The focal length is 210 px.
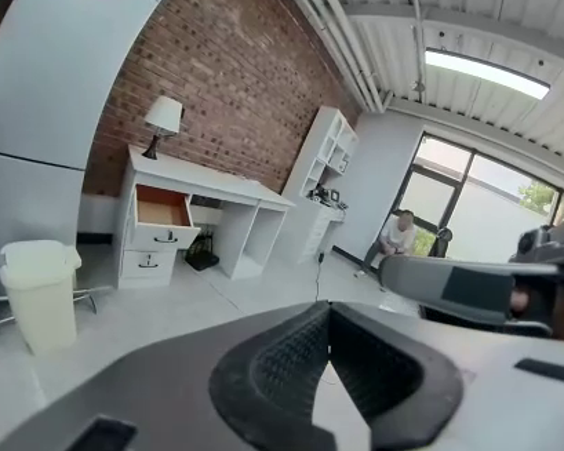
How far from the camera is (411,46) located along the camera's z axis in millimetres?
1566

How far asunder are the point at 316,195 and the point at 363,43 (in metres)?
2.131

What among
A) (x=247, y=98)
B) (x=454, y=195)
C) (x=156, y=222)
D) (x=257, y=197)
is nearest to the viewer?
(x=156, y=222)

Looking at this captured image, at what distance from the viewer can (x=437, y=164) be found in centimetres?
285.6

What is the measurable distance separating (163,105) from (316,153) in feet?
5.848

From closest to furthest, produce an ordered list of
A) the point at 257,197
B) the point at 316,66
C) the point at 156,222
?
the point at 156,222 < the point at 257,197 < the point at 316,66

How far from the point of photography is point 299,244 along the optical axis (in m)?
2.511

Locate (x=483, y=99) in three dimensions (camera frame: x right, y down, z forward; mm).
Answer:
(2610, -1639, 1623)

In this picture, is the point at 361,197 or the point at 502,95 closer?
the point at 502,95

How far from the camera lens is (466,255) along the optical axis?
2668 mm

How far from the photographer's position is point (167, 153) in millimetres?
1523

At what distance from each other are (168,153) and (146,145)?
0.619 feet

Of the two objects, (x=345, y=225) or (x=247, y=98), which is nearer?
(x=247, y=98)

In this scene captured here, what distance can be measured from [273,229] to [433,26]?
2.421 metres

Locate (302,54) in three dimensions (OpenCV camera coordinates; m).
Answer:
(0.145, -1.857, 1.822)

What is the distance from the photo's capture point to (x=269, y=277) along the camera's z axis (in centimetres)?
203.7

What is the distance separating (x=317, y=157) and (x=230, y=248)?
4.907 feet

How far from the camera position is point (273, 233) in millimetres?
1891

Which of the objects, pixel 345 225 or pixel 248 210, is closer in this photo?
pixel 248 210

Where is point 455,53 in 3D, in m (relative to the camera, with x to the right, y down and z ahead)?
(1.492, -1.544, 1.053)

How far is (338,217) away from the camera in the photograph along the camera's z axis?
9.511 ft

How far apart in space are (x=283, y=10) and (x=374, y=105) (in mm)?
2173

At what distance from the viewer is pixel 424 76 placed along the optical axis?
188.4 centimetres
